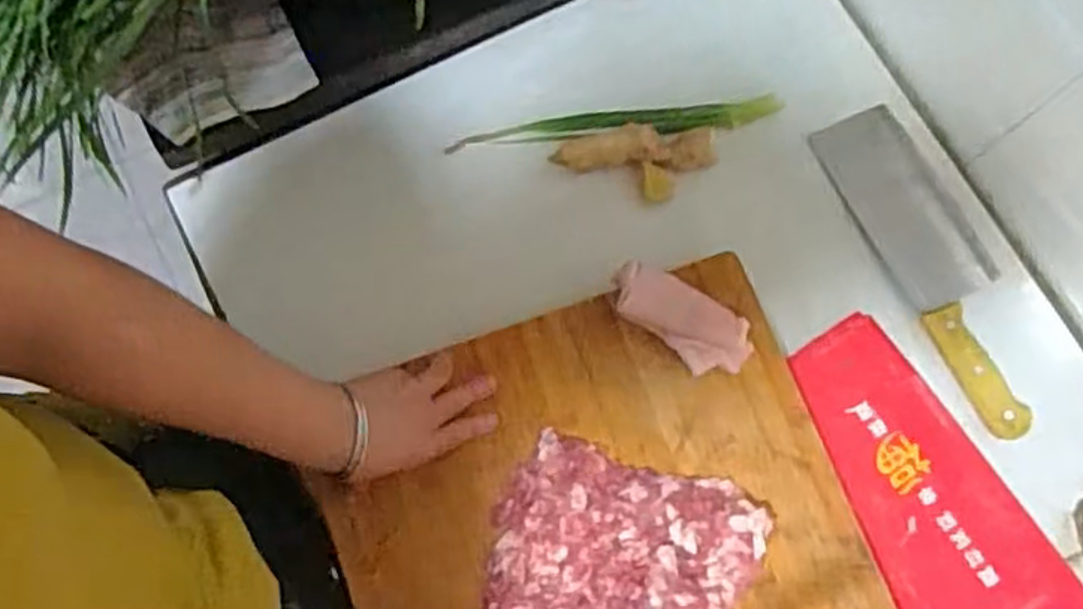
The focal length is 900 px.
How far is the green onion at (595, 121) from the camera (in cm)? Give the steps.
Opposite edges: (465, 136), (775, 112)
Actual span: about 26.1 cm
Span in the image = sqrt((775 - 465)^2 + (136 - 112)^2) = 311 px
Distance = focal length * actual span / span in the image = 900 * 26.1 / 311 = 75.5 cm
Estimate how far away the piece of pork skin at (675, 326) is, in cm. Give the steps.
Opposite edges: (619, 273), (744, 365)
Actual span: about 11.8 cm
Span in the image = sqrt((744 - 619)^2 + (365 - 273)^2) = 155 px
Distance = focal length * actual span / span in the image = 900 * 11.8 / 155 = 68.5 cm
